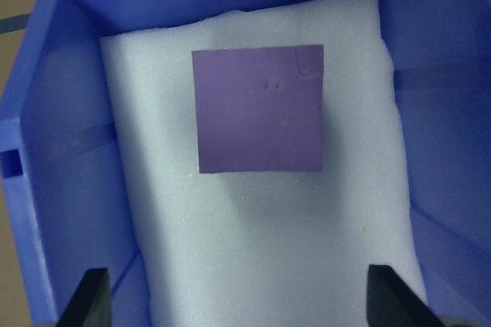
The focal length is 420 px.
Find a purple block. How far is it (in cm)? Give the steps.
Pixel: (257, 94)
Endpoints: (196, 113), (321, 107)
Size in pixels = √((321 − 196)² + (113 − 107)²) = 125 px
Actual size ≈ 5.7 cm
Depth = focal length × actual size ÷ size in pixels = 420 × 5.7 ÷ 125 = 19.2 cm
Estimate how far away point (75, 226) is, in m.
0.19
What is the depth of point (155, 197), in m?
0.26
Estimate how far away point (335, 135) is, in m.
0.25
